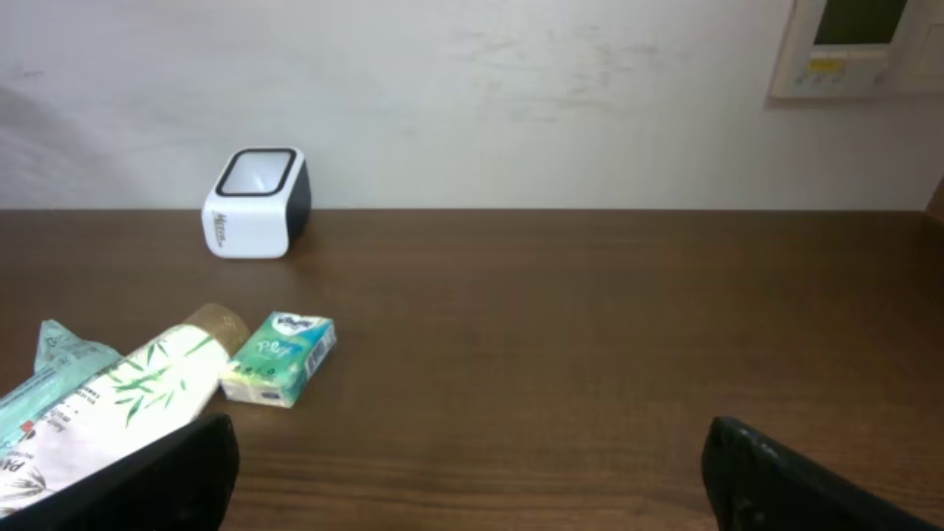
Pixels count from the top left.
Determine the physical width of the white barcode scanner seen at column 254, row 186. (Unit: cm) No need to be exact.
about 11 cm
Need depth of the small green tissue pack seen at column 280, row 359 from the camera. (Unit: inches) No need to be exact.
about 13 in
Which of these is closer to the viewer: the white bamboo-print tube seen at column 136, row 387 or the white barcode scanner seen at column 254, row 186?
the white bamboo-print tube
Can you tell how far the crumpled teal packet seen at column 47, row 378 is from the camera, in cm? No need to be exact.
about 29 cm
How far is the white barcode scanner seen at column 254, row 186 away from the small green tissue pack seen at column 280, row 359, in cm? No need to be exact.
about 26 cm
